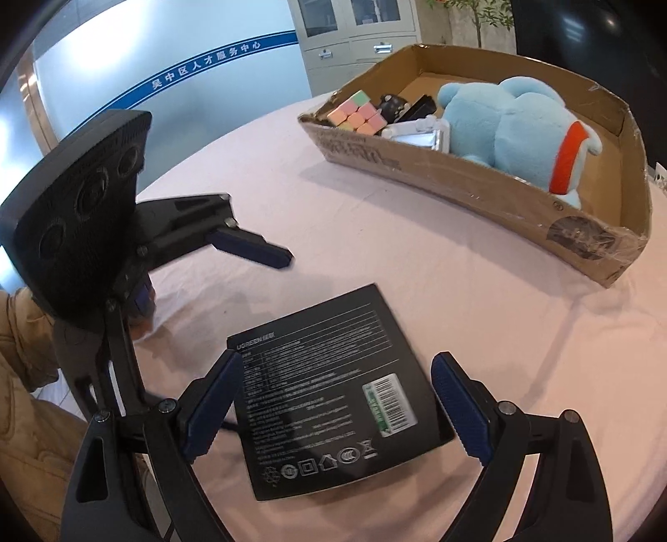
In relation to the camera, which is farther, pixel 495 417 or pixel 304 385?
pixel 304 385

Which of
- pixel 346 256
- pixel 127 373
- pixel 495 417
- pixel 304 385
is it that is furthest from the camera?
pixel 346 256

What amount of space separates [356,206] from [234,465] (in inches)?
10.93

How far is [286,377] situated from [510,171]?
268mm

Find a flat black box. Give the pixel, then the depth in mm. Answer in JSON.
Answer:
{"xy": [334, 400], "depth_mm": 154}

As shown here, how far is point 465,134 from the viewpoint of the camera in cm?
21.1

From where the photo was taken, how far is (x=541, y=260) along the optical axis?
18.8 cm

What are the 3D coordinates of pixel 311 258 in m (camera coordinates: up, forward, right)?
(0.023, 0.245, -0.022)

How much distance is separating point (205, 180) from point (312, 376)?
1.571 ft

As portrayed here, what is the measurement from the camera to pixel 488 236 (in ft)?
0.721

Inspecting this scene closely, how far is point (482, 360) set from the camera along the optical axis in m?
0.152

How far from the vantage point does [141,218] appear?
144 millimetres

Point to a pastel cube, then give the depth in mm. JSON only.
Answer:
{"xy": [354, 112], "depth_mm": 270}

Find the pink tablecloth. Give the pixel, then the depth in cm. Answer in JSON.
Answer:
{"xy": [417, 258], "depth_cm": 22.0}

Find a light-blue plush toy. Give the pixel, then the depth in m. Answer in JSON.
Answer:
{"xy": [509, 133], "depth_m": 0.167}

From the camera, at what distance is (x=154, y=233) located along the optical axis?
0.143 meters

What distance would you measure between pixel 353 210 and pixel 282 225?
0.271ft

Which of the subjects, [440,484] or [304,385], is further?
[304,385]

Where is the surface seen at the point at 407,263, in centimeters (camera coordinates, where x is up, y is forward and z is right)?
(1.7, 21.9, 6.4)

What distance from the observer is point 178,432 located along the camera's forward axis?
0.063 metres

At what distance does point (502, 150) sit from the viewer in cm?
18.1

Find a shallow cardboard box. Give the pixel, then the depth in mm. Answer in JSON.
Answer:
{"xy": [458, 175], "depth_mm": 205}
